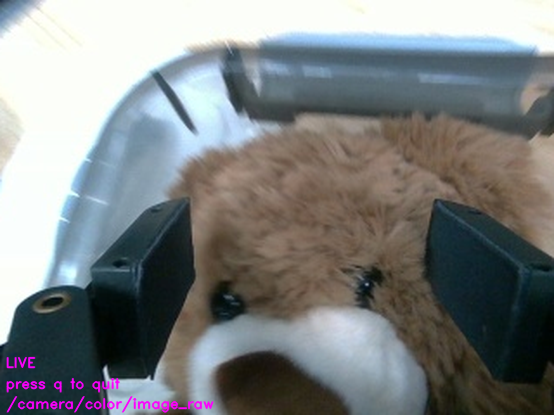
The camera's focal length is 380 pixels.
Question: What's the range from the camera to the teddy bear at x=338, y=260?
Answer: Approx. 8.6cm

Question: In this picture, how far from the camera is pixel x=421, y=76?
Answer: Approx. 10.7cm

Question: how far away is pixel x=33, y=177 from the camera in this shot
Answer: Approx. 26.1cm

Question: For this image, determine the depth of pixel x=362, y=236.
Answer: Approx. 8.8cm

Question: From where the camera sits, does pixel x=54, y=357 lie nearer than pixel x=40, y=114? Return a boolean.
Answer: True

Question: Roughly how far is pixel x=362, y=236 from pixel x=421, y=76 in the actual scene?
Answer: Approx. 5.2cm

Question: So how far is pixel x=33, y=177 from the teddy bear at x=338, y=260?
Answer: Approx. 25.8cm

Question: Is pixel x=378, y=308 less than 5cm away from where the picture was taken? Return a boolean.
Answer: False

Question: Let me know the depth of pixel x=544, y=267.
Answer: Approx. 6.5cm

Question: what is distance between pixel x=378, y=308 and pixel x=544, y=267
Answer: Approx. 3.2cm

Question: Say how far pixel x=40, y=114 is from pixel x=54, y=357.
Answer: Approx. 28.5cm

